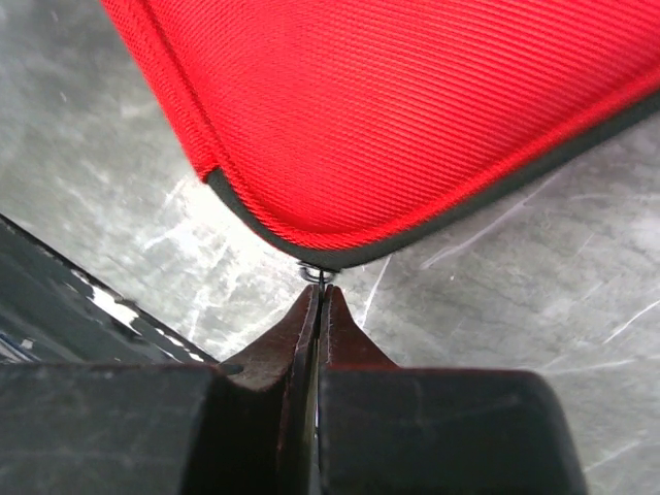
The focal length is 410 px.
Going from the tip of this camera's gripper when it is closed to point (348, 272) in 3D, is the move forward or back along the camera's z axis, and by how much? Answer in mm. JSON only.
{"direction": "forward", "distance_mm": 61}

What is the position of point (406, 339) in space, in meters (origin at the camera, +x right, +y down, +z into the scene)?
(0.035, 0.048, 0.208)

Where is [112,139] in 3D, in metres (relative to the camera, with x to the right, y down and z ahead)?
(-0.126, -0.059, 0.226)

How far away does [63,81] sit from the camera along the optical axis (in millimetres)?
228

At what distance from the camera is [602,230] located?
189mm

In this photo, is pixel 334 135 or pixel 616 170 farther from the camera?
pixel 616 170

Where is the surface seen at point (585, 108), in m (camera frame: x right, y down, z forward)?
(0.067, -0.037, 0.109)

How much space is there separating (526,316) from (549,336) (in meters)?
0.015

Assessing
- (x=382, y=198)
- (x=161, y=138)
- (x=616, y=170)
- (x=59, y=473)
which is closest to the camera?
(x=59, y=473)

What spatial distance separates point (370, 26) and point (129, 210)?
0.177 meters

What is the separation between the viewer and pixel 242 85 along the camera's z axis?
0.121 metres

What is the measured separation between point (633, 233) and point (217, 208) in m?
0.206

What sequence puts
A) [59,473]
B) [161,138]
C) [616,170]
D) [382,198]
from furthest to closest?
[161,138] > [616,170] > [382,198] > [59,473]

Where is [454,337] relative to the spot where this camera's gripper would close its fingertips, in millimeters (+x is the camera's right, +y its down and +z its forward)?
(64, 28, 55)

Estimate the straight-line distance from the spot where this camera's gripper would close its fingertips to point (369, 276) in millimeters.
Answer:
63

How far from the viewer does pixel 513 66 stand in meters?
0.105

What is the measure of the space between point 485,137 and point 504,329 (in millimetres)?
122

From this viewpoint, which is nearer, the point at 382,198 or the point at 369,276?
the point at 382,198

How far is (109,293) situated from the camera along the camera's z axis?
0.763 feet

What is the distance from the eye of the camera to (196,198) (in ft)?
0.722

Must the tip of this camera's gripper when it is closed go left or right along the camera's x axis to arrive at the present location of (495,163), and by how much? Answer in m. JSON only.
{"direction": "right", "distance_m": 0.049}

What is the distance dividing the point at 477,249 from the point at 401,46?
0.384ft

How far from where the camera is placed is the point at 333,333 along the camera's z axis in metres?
0.096

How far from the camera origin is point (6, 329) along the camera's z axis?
0.243 meters

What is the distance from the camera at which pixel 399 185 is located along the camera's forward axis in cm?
11.5

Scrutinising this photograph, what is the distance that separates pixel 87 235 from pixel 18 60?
0.355ft
